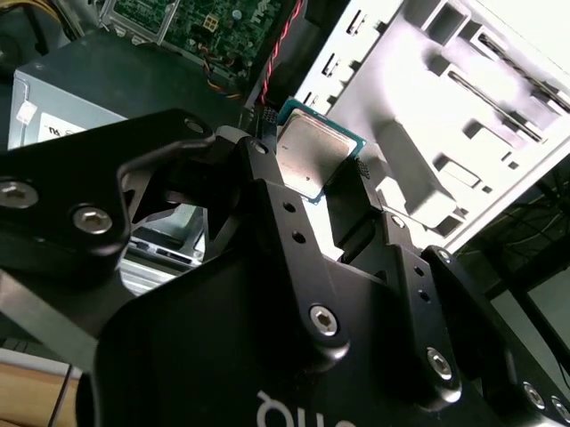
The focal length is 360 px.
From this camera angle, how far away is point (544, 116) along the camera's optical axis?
14.70 inches

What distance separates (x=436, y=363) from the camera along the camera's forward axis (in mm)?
74

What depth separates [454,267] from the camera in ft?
0.41

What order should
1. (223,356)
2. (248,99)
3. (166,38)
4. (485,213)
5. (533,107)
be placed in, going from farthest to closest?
(485,213) > (533,107) > (166,38) > (248,99) > (223,356)

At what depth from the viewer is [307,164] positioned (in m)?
0.15

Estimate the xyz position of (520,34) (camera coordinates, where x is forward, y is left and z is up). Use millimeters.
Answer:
(327, -223, 167)

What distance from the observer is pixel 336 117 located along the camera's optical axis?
0.37 meters

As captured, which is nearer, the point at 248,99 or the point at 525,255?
the point at 248,99

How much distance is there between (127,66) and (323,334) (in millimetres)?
263

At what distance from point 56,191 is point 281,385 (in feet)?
0.18

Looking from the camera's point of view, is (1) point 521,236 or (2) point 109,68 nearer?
(2) point 109,68

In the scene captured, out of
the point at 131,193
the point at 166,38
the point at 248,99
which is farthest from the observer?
the point at 166,38

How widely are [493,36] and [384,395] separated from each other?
0.34 m

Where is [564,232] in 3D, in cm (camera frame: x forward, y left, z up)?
(159.6, -128.6, -9.4)

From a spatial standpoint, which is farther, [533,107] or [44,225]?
[533,107]

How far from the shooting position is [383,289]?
0.317ft

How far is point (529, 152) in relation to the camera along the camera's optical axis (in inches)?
16.12

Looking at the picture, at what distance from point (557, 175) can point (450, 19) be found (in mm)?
1064

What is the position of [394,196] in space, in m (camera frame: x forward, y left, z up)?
(0.435, -0.138, 0.020)

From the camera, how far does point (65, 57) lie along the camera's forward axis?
8.79 inches

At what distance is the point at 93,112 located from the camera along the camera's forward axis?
0.21m
